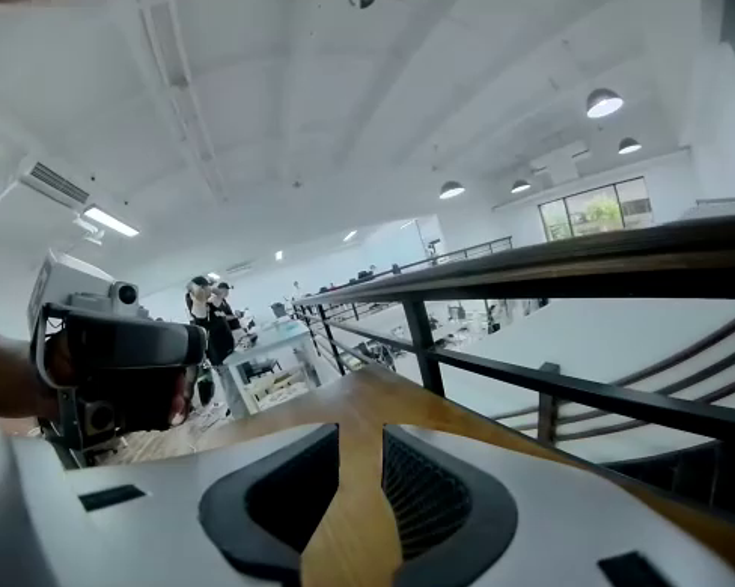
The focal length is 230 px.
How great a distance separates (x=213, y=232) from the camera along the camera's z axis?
4.037 m

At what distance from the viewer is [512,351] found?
206.7 cm

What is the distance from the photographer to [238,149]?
118.97 inches

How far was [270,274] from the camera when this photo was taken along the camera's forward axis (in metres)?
5.056

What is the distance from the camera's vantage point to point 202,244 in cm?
400.0

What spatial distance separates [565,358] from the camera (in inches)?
63.28

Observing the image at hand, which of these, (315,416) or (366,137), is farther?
(366,137)

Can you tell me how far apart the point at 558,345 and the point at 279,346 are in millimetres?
2575

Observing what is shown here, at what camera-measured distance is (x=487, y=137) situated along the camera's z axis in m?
4.542

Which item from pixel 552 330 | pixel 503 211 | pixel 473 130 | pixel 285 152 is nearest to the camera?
pixel 552 330

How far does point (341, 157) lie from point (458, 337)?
5815mm

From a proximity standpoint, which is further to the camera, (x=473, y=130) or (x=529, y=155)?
(x=529, y=155)

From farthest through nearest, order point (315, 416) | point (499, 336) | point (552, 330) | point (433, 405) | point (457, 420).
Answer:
point (499, 336) > point (552, 330) > point (315, 416) > point (433, 405) > point (457, 420)

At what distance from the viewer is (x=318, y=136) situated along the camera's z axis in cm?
353.5

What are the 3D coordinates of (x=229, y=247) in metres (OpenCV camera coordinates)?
(-2.834, -0.998, 4.248)

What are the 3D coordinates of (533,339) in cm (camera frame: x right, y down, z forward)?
(164.8, 42.2, 195.1)

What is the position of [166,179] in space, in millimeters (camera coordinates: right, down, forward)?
(-3096, -1867, 2659)

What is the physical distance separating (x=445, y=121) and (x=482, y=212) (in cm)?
335.8

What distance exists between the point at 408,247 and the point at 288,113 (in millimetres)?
4375

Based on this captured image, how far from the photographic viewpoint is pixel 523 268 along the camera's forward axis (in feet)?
1.019

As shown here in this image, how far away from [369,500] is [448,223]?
260.55 inches

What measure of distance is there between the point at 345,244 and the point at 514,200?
5.789 m
